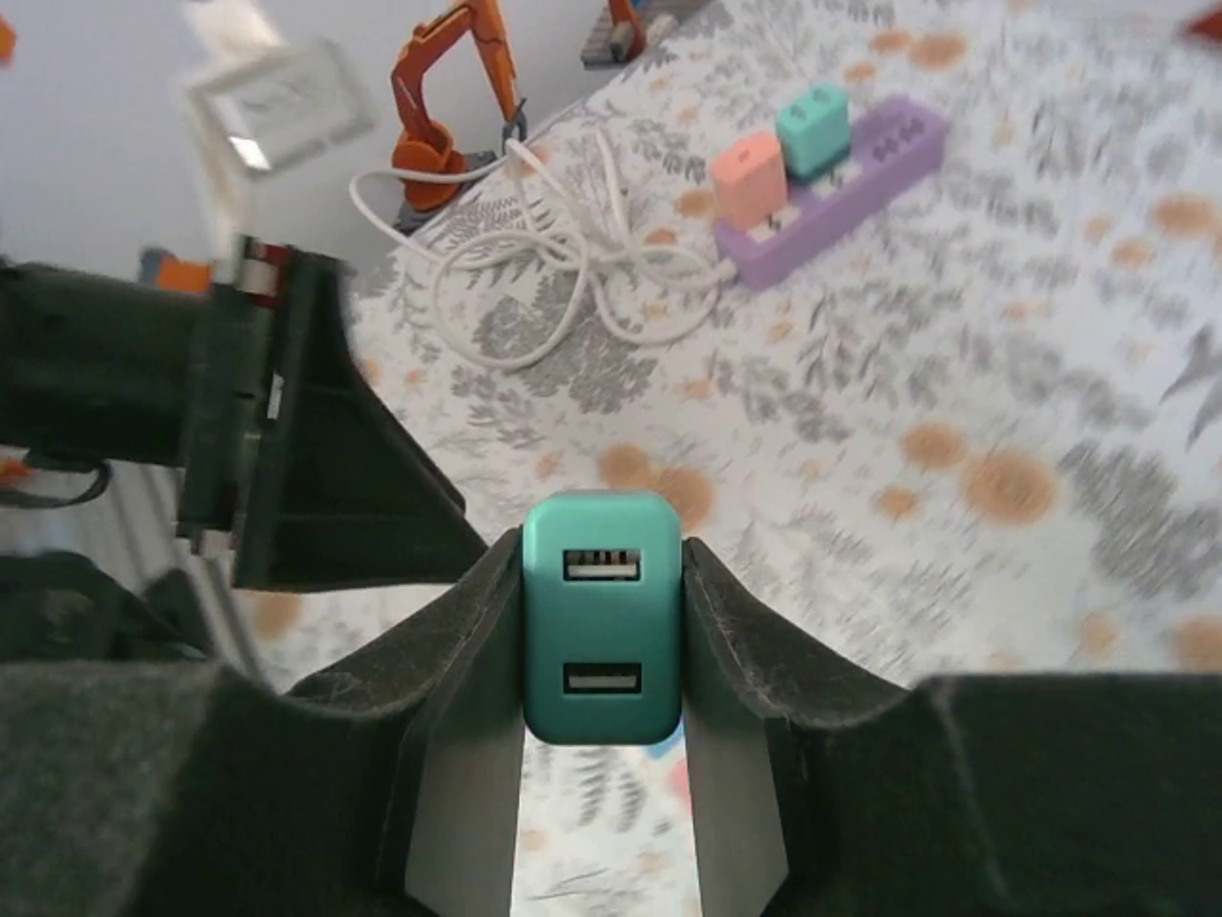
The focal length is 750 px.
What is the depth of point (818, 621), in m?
0.370
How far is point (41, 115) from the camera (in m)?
0.509
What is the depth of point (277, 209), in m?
0.638
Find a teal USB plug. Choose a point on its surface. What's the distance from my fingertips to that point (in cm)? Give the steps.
Where the fingertips would meet: pixel (605, 552), depth: about 14.9 cm
Teal USB plug: pixel (600, 549), depth: about 12.0 cm
Ahead = object depth - fingertip depth = 12.0 - 14.9 = -2.9 cm
Right of the fingertips: about -0.1 cm
Down from the fingertips: about -0.4 cm
Total distance = sqrt(ahead^2 + right^2 + down^2) = sqrt((-2.9)^2 + (-0.1)^2 + (-0.4)^2) = 2.9 cm
